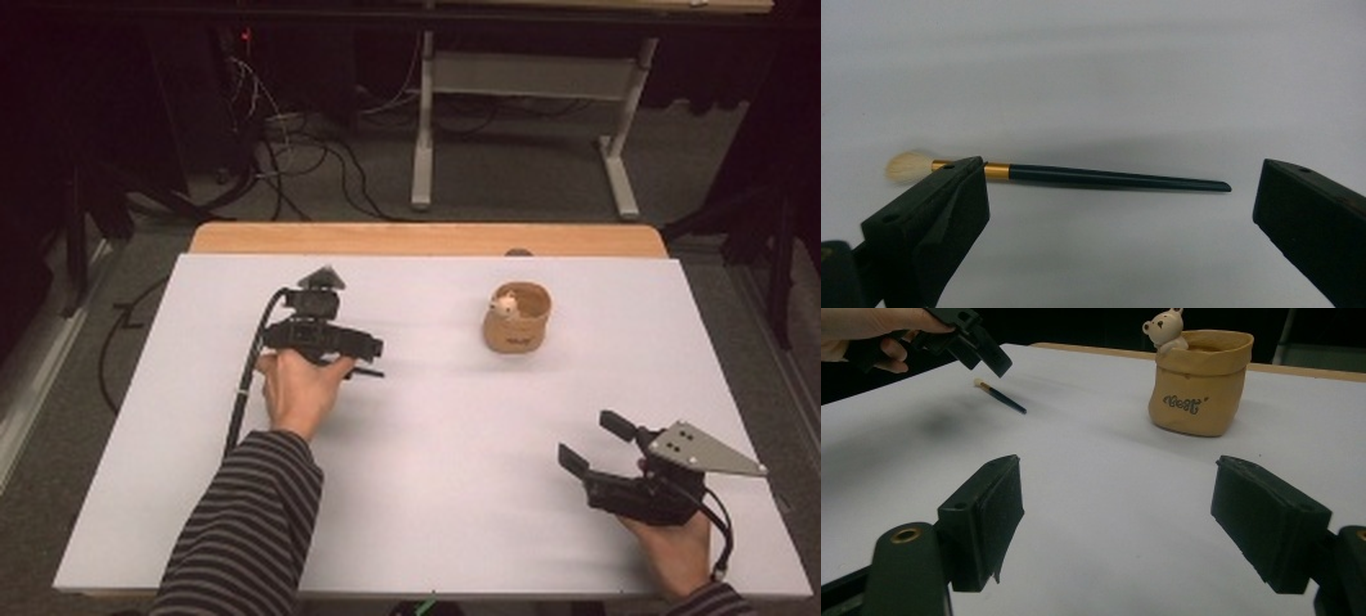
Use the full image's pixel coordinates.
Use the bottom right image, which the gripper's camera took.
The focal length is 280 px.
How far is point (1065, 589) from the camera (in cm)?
15.4
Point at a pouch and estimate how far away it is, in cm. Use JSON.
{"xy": [1197, 380], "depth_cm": 22.5}
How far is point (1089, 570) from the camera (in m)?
0.161
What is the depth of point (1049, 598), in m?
0.151
